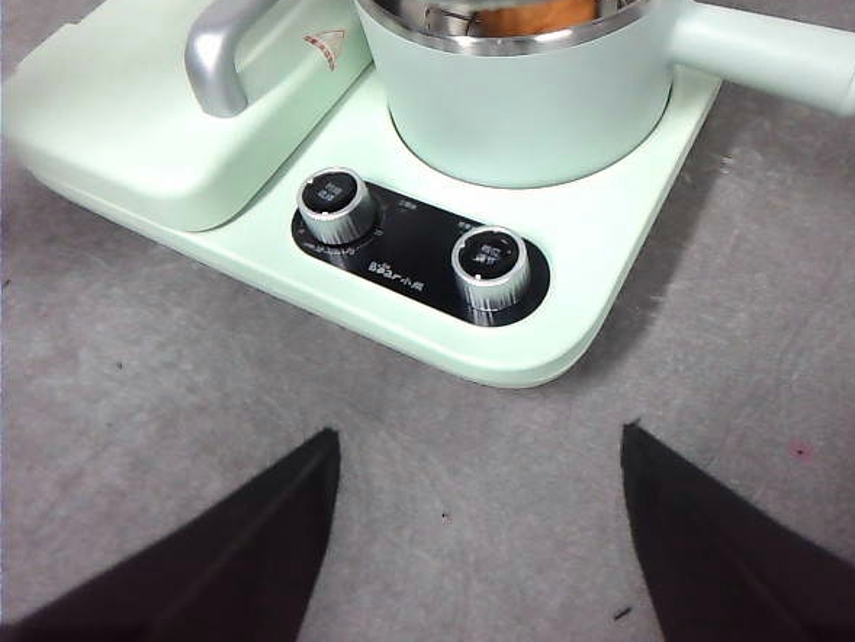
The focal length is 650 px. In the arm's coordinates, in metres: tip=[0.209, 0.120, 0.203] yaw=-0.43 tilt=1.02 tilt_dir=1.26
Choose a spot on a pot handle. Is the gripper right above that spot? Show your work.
Pot handle: at (810, 64)
Spot straight below the gripper: (552, 629)
Offset right in the image ≈ 0.122 m
Offset up in the image ≈ 0.182 m
Image right, in the arm's axes = (cos(yaw), sin(yaw)) = (cos(-0.43), sin(-0.43)) = (0.909, -0.417)
Image up, in the arm's axes = (-sin(yaw), cos(yaw)) = (0.417, 0.909)
Move = offset right × image right + offset up × image up = 0.122 × (0.909, -0.417) + 0.182 × (0.417, 0.909) = (0.187, 0.115) m
New position = tip + move = (0.209, 0.120) + (0.187, 0.115) = (0.396, 0.235) m
Length of the move = √(0.187² + 0.115²) = 0.220 m
Lined up (within 0.02 m)? 0.220 ≥ 0.02, so no
